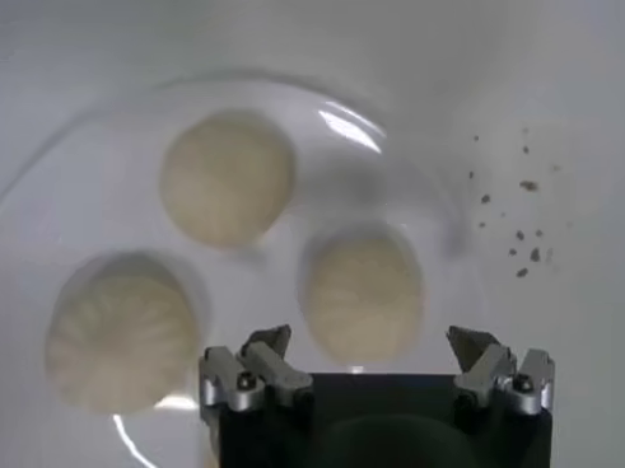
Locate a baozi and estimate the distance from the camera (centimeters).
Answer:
(362, 296), 28.6 centimeters

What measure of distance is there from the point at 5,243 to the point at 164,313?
3.82 inches

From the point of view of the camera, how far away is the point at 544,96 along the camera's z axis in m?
0.304

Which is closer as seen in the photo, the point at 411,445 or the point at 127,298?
the point at 411,445

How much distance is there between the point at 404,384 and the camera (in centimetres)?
15.9

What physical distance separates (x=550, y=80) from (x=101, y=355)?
0.371m

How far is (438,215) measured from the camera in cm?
28.4

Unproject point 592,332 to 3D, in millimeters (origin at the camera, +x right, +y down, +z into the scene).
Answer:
(211, 75, 294)

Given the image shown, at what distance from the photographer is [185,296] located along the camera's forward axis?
0.278m

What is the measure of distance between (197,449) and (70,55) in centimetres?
27.0

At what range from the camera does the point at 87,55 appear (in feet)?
0.949

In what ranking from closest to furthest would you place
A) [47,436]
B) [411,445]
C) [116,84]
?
[411,445], [47,436], [116,84]

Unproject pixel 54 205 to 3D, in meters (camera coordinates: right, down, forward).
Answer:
(-0.155, -0.017, 0.265)

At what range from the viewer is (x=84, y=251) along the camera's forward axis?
0.892ft

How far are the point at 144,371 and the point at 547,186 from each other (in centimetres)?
31.1

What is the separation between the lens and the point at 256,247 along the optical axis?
0.284 m

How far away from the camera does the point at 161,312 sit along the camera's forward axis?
27.6cm

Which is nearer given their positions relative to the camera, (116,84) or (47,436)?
(47,436)
